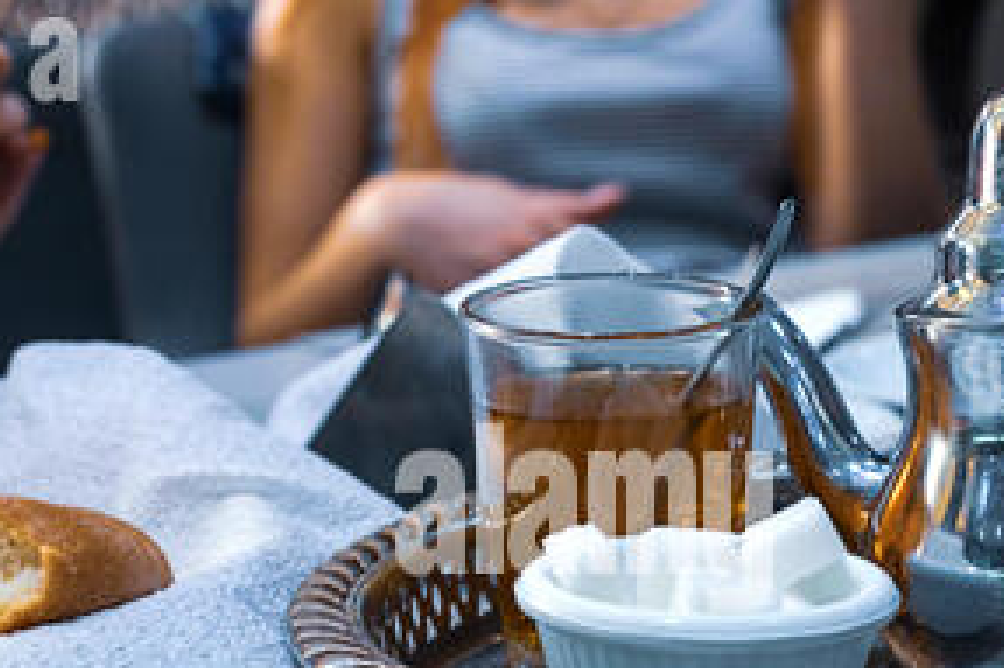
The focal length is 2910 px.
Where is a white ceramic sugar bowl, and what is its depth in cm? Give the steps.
Pixel: (711, 659)
Endpoints: (547, 659), (865, 659)
Size in the image = 865 - 547 = 318 px
Real size ≈ 6.7 cm
Distance from the camera = focal length × real size / size in the image = 2910 × 6.7 / 318 = 61.3 cm
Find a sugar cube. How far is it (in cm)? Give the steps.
Pixel: (792, 547)
Endpoints: (743, 564), (834, 526)
Size in the image = √((834 - 743)² + (564 - 526)²) = 99 px
Real size ≈ 2.1 cm
Distance from the camera = focal length × real size / size in the image = 2910 × 2.1 / 99 = 61.7 cm
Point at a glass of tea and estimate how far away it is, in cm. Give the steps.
Pixel: (603, 417)
Endpoints: (508, 662), (697, 281)
Size in the image = √((697 - 508)² + (662 - 281)²) = 425 px
Real size ≈ 10.1 cm
Distance from the camera = focal length × real size / size in the image = 2910 × 10.1 / 425 = 69.2 cm
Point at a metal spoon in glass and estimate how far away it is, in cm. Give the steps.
Pixel: (750, 292)
Endpoints: (683, 403), (795, 201)
Size in the image = √((795 - 683)² + (403 - 201)²) = 231 px
Real size ≈ 5.4 cm
Distance from the camera = focal length × real size / size in the image = 2910 × 5.4 / 231 = 68.0 cm
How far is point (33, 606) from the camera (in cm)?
65.8
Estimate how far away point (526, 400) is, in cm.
68.9
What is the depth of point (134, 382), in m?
0.821
